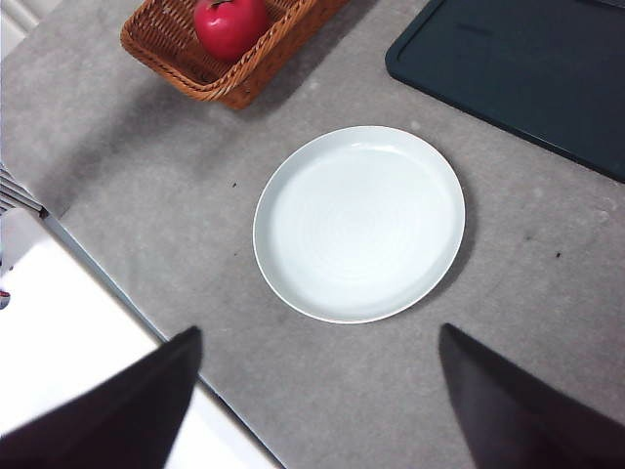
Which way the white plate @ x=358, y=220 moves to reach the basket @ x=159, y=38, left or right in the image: left.
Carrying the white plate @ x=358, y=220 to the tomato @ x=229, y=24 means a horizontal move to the left in the frame.
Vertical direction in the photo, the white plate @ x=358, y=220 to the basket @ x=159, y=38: up.
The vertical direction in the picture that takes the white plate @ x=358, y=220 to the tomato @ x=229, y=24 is up.
